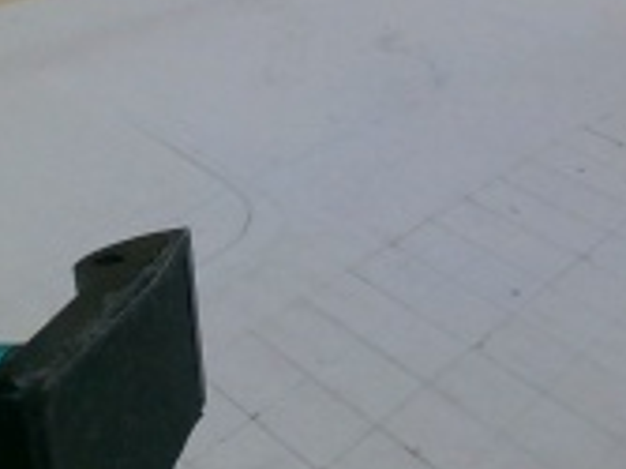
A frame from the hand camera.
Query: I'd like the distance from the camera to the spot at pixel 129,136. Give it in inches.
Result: About 12.6 inches.
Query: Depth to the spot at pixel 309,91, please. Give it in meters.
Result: About 0.353 meters.
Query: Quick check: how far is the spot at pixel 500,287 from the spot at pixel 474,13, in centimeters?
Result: About 23.0 centimeters.
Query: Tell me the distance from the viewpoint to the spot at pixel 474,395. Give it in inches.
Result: About 8.3 inches.
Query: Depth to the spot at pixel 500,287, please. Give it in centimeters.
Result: About 24.6 centimeters.
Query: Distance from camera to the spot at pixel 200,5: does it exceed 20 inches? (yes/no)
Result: No.
